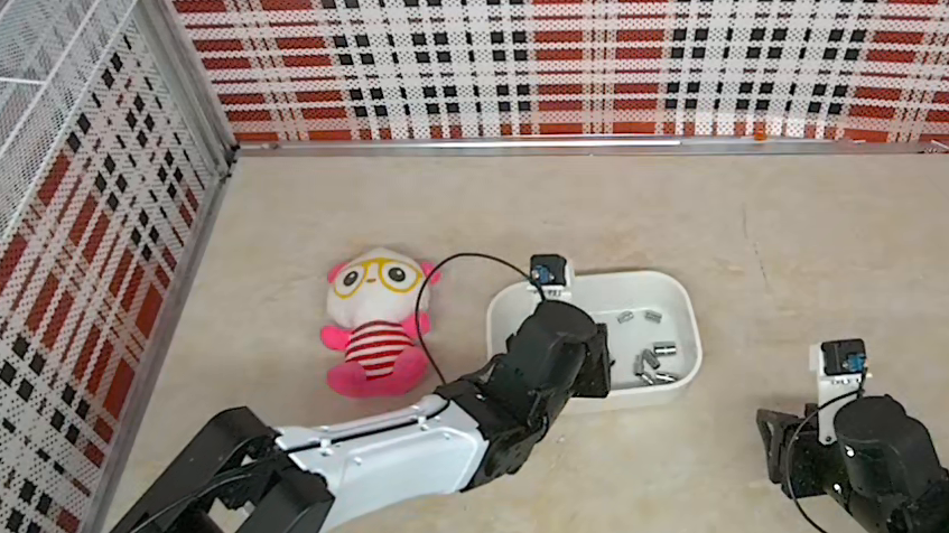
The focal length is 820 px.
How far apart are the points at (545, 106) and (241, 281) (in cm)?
50.3
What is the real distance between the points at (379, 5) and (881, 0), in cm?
67.3
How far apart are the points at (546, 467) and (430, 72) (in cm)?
59.6
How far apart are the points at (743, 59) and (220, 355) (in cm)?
81.2
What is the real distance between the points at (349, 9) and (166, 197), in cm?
36.4
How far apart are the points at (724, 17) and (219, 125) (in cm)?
76.6
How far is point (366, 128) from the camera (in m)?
1.28
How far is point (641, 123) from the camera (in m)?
1.28
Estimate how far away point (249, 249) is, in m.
1.13
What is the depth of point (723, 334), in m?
1.03
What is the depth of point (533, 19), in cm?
113.2
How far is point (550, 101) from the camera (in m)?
1.25
